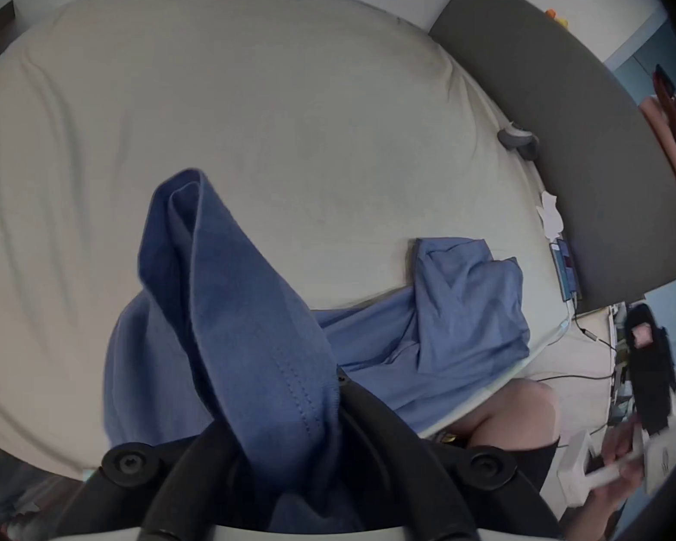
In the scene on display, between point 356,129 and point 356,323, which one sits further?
point 356,129

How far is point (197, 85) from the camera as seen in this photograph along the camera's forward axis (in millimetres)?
219

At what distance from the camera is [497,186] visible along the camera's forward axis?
42.5 centimetres

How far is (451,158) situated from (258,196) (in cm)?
34.2

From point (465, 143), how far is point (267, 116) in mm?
400

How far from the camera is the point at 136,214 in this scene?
0.528ft

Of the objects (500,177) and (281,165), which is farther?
(500,177)

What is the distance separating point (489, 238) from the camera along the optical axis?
35.0 centimetres

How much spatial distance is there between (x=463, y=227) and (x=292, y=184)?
0.25m

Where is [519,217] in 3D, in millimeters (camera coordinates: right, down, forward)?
(395, -106, 433)

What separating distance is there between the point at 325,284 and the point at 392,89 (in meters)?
0.41

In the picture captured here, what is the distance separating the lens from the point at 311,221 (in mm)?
228

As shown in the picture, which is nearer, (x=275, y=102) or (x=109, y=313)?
(x=109, y=313)

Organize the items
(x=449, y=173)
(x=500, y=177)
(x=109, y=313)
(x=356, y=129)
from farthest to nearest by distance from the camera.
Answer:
(x=500, y=177)
(x=449, y=173)
(x=356, y=129)
(x=109, y=313)

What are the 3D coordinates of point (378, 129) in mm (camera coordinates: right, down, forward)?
(63, -202, 315)

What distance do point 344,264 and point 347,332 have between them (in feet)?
0.21

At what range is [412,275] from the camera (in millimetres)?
258

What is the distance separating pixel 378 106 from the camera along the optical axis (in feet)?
1.11

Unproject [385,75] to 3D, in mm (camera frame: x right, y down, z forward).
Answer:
(107, -391, 391)

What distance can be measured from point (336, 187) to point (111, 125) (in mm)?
277

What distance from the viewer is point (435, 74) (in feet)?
1.72

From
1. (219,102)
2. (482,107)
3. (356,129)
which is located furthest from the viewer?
(482,107)

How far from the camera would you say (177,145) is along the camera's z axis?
191 mm
